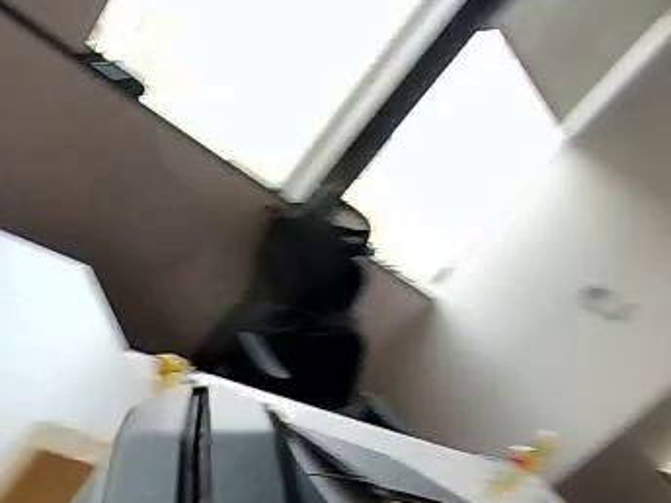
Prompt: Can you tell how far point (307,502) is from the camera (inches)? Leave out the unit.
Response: 2.7

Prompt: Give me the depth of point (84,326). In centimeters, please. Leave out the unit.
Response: 77.7

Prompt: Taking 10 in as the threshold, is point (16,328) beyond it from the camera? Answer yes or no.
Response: Yes

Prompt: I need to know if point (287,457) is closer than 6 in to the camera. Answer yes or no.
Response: Yes

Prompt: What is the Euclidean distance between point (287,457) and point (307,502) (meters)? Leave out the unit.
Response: 0.007

